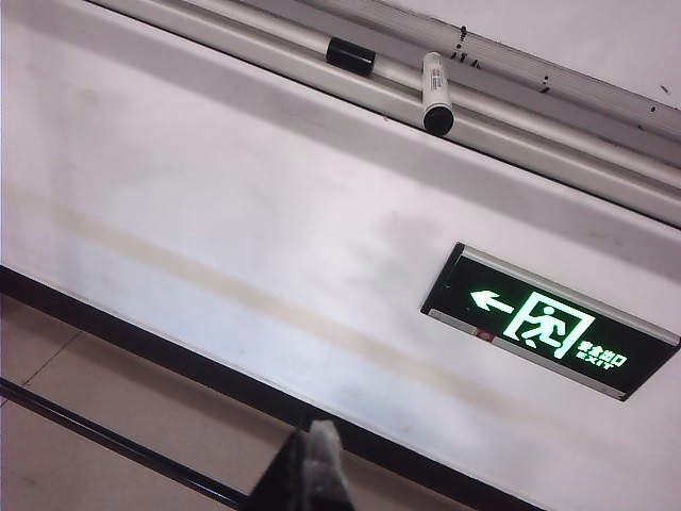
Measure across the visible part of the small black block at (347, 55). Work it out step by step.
Real span ≈ 3.4 cm
Edge pixels: (326, 48), (372, 65)
Span in the image = √((372 − 326)² + (65 − 48)²) = 49 px
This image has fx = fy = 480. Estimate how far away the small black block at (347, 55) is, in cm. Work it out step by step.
Depth = focal length × real span / span in the image = 480 × 3.4 / 49 = 33.3 cm
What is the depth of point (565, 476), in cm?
101.6
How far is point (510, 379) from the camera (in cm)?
90.9
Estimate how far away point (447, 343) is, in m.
0.908
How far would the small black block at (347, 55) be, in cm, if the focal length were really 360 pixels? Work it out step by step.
Depth = focal length × real span / span in the image = 360 × 3.4 / 49 = 25.0 cm
